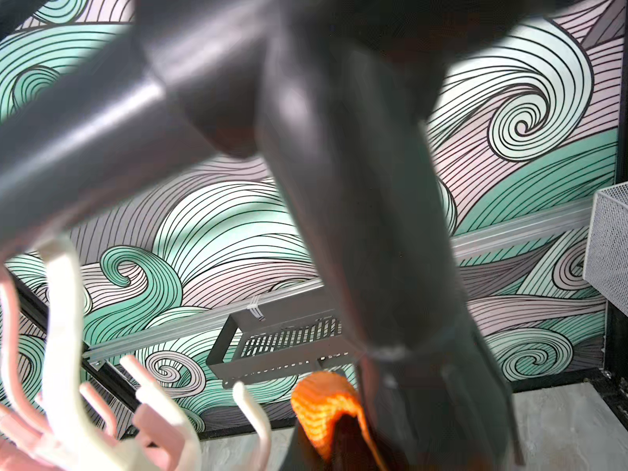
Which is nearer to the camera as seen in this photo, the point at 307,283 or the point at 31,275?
the point at 307,283

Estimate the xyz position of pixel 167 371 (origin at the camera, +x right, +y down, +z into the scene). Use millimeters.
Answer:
(-416, 362, 772)

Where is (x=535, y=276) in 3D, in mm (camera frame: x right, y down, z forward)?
(426, 74, 491)

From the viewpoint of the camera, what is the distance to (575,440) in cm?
48.4

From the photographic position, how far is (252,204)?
0.507m

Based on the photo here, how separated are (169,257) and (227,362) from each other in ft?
0.856

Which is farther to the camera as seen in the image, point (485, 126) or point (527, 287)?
point (527, 287)

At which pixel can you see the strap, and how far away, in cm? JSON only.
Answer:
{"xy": [323, 403], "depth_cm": 7.3}

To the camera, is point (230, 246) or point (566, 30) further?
point (230, 246)

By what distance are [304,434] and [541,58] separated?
502 mm

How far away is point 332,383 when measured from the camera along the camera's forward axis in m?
0.075

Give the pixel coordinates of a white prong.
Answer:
[249,412]

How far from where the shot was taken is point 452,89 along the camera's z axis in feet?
1.245

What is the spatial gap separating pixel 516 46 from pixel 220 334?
0.672m

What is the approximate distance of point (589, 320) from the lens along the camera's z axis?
516mm

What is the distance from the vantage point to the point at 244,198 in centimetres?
50.3

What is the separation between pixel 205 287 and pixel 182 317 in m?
0.120

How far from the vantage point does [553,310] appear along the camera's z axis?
20.39 inches

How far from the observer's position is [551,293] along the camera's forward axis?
1.647 feet
